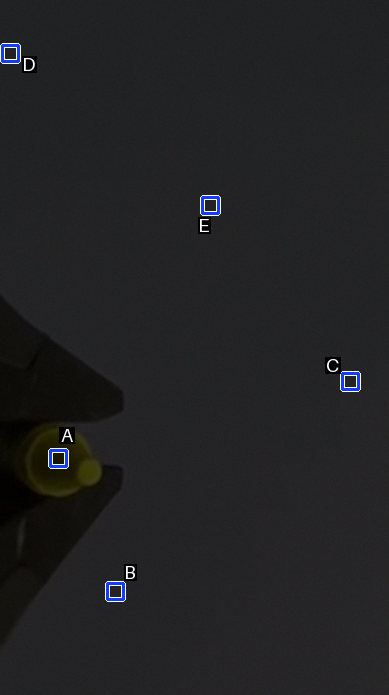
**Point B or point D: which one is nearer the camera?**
Should be point D.

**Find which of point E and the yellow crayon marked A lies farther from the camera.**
point E

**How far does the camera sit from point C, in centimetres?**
About 40.9 centimeters from the camera.

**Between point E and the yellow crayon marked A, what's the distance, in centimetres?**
About 27.5 centimeters, straight-line.

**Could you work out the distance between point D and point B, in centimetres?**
Straight line: 27.5 centimeters.

